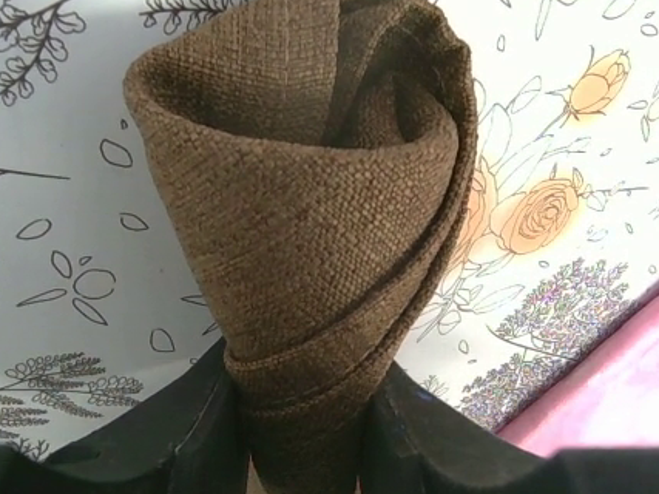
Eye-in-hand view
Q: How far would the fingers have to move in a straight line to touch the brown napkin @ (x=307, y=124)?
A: 66 mm
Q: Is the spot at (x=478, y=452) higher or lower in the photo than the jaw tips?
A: lower
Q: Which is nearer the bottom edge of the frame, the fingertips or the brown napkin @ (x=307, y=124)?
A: the fingertips
